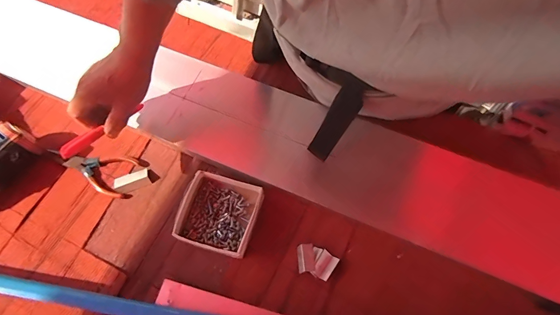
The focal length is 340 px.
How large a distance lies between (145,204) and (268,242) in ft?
0.628

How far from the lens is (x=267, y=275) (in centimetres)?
45.5

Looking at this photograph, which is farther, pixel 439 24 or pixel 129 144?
pixel 129 144

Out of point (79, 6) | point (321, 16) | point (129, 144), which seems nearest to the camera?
point (321, 16)

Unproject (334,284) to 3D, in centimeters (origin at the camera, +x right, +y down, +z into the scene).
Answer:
(7.2, 16.7, 44.8)

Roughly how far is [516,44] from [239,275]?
1.273ft

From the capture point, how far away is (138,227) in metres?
0.490

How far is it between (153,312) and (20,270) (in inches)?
8.05

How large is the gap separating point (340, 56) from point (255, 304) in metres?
0.321

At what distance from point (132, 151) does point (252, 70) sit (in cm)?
23.7

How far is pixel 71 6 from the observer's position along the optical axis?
24.90 inches

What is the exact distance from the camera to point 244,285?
447 millimetres

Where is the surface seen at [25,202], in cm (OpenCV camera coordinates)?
(-36.9, 6.6, 49.1)

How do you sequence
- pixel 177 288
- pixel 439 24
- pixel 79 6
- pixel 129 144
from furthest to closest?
1. pixel 79 6
2. pixel 129 144
3. pixel 177 288
4. pixel 439 24

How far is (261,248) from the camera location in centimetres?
47.3

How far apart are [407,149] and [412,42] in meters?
0.409

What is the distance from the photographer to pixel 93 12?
0.632 meters

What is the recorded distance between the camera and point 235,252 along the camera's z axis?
0.450m

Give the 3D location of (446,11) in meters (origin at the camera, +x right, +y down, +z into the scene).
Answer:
(0.110, -0.096, 0.223)

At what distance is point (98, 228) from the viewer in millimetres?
484

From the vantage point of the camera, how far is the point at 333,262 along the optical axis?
460 mm

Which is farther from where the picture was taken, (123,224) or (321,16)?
(123,224)

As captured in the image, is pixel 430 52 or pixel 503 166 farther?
pixel 503 166
